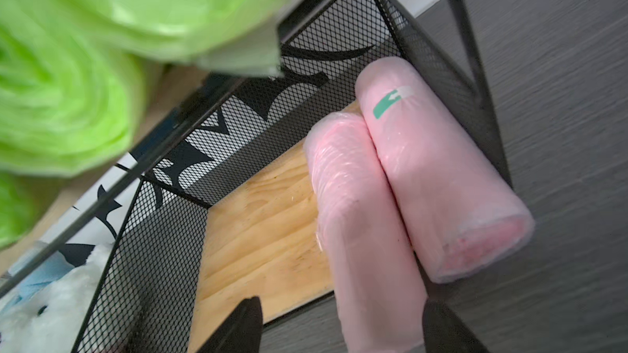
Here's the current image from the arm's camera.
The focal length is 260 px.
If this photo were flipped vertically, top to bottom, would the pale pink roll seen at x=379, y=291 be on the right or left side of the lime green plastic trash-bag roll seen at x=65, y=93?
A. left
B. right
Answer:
B
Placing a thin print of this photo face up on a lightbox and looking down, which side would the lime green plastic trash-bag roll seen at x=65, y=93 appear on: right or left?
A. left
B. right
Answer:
A
